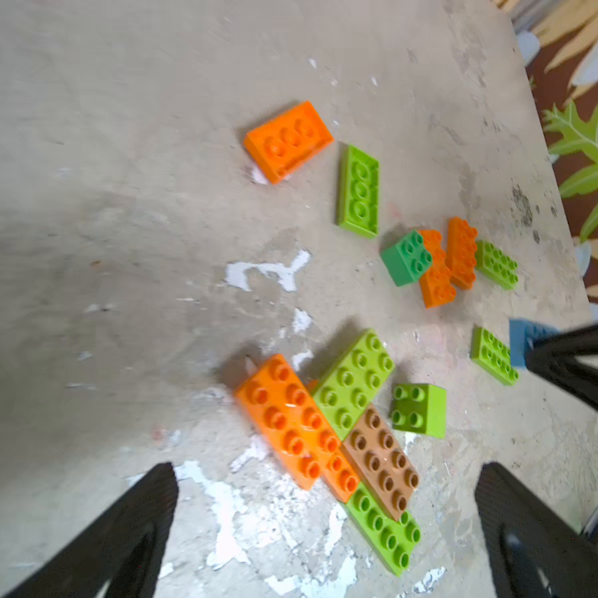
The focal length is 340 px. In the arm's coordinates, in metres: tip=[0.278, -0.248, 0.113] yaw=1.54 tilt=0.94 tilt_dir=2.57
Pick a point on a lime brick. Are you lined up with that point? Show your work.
Lime brick: at (420, 399)
Spot straight below the gripper: (218, 446)
Gap right in the picture ≈ 0.129 m
Gap up in the picture ≈ 0.022 m
Picture right, in the arm's axes = (cos(yaw), sin(yaw)) = (cos(1.54), sin(1.54)) = (0.031, 1.000)
Picture up, in the arm's axes = (-sin(yaw), cos(yaw)) = (-1.000, 0.031)
Move = gap right × picture right + gap up × picture up = 0.129 × (0.031, 1.000) + 0.022 × (-1.000, 0.031) = (-0.018, 0.130) m
Target = tip + move = (0.278, -0.248) + (-0.018, 0.130) = (0.260, -0.118) m
Length of the move = √((-0.018)² + 0.130²) = 0.131 m
Lined up (within 0.02 m)? 0.131 ≥ 0.02, so no
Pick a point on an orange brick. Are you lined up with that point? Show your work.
Orange brick: at (283, 144)
Spot straight below the gripper: (218, 446)
Gap right in the picture ≈ 0.021 m
Gap up in the picture ≈ 0.173 m
Picture right, in the arm's axes = (cos(yaw), sin(yaw)) = (cos(1.54), sin(1.54)) = (0.031, 1.000)
Picture up, in the arm's axes = (-sin(yaw), cos(yaw)) = (-1.000, 0.031)
Move = gap right × picture right + gap up × picture up = 0.021 × (0.031, 1.000) + 0.173 × (-1.000, 0.031) = (-0.172, 0.026) m
Target = tip + move = (0.278, -0.248) + (-0.172, 0.026) = (0.106, -0.222) m
Length of the move = √((-0.172)² + 0.026²) = 0.174 m
Lined up (within 0.02 m)? 0.174 ≥ 0.02, so no
